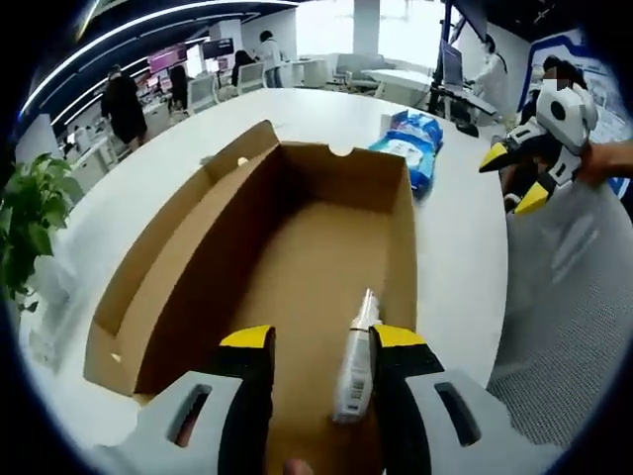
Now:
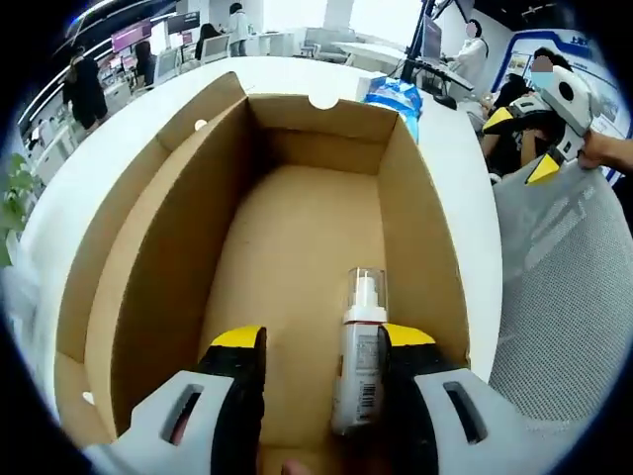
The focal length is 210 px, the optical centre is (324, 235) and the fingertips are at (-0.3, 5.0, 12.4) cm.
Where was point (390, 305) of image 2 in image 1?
[388, 319]
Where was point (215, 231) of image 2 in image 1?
[251, 252]
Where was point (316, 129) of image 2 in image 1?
[336, 171]
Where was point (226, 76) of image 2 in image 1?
[262, 124]
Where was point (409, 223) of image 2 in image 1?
[407, 256]
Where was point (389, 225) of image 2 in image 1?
[395, 256]
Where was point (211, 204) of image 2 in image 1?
[250, 232]
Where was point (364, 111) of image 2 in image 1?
[375, 158]
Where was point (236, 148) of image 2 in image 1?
[271, 187]
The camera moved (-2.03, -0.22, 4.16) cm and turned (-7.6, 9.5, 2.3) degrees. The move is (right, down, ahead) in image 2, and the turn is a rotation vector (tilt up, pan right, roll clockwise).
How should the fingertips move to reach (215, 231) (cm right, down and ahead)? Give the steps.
Same point in image 1: (251, 252)
Lens distortion: small
Without the rotation = (251, 252) rotated by (7.6, -9.5, -2.3) degrees = (210, 228)
Parallax in x = 210 - 215 = -5 px, too small to triangulate
Estimated depth ≈ 15.8 cm
Right of the camera ≈ -9.1 cm
Down from the camera ≈ -0.4 cm
From the fingertips = (right, down, depth) - fingertips = (-9.1, -0.4, 15.8) - (-0.3, 5.0, 12.4) = (-8.8, -5.4, 3.4) cm
Is that point where the fingertips would close? no
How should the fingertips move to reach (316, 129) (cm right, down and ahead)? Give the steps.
Same point in image 1: (336, 171)
Lens distortion: too large to triangulate
Estimated depth ≈ 19.2 cm
Right of the camera ≈ -0.8 cm
Down from the camera ≈ -10.8 cm
From the fingertips = (right, down, depth) - fingertips = (-0.8, -10.8, 19.2) - (-0.3, 5.0, 12.4) = (-0.5, -15.8, 6.8) cm
Is that point where the fingertips would close? no
